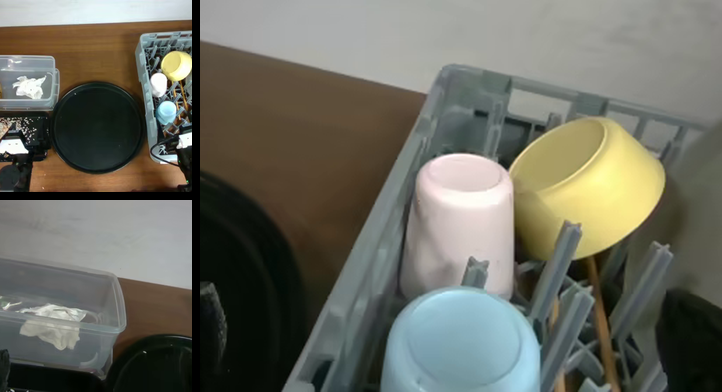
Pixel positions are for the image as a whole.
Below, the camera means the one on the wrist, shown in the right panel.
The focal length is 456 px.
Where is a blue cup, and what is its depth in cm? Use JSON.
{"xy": [456, 346], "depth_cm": 16.6}
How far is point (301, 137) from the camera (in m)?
0.480
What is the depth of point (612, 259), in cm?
34.1
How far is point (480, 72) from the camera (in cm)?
45.6
